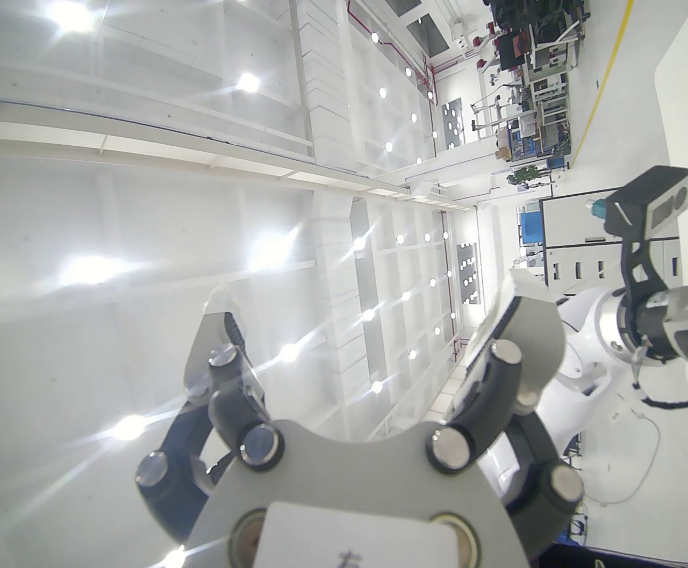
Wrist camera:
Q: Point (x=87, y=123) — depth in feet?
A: 5.3 feet.
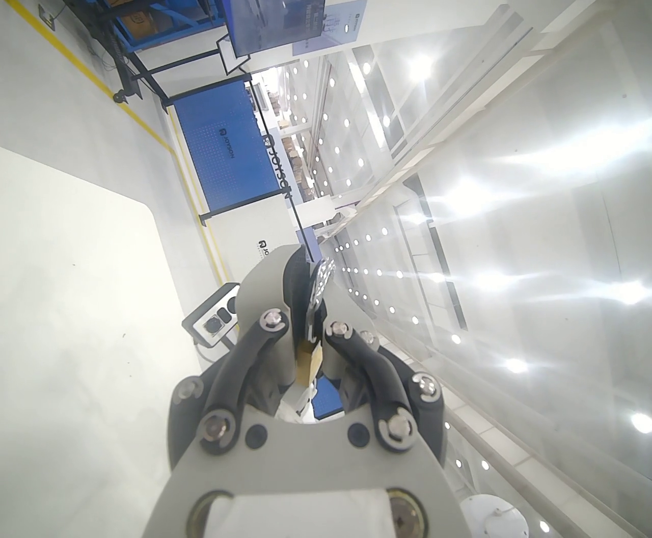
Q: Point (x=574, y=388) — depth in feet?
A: 11.9 feet.
